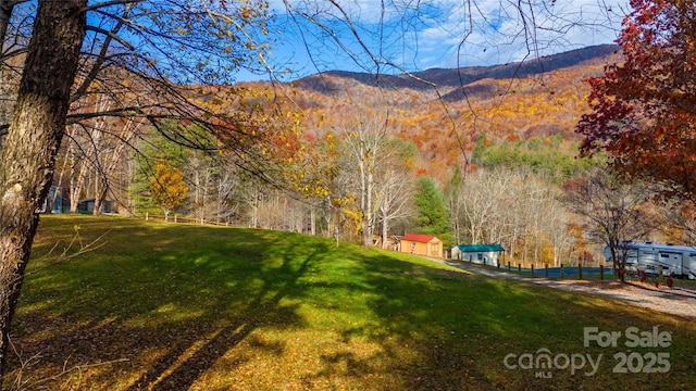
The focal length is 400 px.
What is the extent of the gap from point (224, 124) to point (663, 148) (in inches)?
316

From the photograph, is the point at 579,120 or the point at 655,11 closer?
the point at 655,11

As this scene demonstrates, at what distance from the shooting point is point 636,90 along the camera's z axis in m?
7.55

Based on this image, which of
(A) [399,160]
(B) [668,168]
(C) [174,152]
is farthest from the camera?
(A) [399,160]

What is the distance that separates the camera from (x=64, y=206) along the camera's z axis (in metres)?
55.2

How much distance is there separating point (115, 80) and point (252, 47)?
202 centimetres

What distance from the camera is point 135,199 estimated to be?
3647 centimetres

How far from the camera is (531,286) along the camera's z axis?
1457 cm

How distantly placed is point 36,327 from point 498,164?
203 ft

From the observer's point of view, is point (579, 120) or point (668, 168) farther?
point (579, 120)

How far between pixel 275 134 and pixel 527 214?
159 feet

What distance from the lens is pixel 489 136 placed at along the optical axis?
2.53m

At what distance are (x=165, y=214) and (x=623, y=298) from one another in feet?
119

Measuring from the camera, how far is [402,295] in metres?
11.1

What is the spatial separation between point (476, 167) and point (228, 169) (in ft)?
194

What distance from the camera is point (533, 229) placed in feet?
154

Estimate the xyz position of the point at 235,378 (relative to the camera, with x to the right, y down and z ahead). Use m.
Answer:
(-1.64, 2.67, 5.81)

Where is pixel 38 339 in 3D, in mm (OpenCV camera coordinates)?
(-5012, 2334, 6453)

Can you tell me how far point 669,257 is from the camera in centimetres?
2566

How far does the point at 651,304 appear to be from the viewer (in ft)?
40.4

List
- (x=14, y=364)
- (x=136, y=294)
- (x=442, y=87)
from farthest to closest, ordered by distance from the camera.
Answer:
(x=136, y=294)
(x=14, y=364)
(x=442, y=87)

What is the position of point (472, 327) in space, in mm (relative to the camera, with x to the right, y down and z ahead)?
(2704, 2869, 8648)

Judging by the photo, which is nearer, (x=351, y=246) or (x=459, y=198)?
(x=351, y=246)
